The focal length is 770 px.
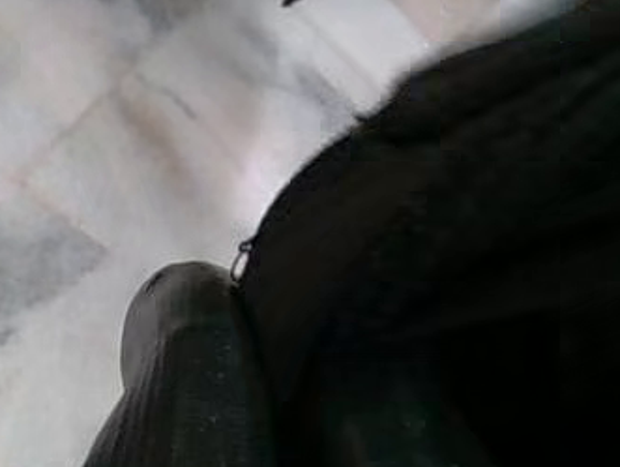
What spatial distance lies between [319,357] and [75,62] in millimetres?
876

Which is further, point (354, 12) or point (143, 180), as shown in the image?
point (354, 12)

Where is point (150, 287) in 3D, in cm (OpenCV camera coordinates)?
(-1.8, 0.6, 8.5)

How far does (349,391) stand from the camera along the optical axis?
6.4 cm

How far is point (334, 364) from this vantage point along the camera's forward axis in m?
0.066

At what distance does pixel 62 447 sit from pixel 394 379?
2.343ft

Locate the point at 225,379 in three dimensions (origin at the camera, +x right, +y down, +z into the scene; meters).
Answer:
(-0.007, 0.012, 0.062)

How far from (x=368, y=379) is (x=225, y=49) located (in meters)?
0.906

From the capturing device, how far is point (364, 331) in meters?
0.069

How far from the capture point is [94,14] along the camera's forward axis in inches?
35.58

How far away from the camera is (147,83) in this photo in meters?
0.885

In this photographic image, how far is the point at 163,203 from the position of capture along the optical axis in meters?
0.832

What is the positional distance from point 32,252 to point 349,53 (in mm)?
465

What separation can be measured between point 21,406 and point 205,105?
40.0cm

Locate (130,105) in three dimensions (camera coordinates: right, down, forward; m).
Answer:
(-0.209, -0.147, 0.868)

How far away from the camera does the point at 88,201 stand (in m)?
0.809

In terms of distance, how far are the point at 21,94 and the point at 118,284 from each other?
10.01 inches

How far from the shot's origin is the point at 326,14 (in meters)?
0.991

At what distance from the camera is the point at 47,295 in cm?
75.8
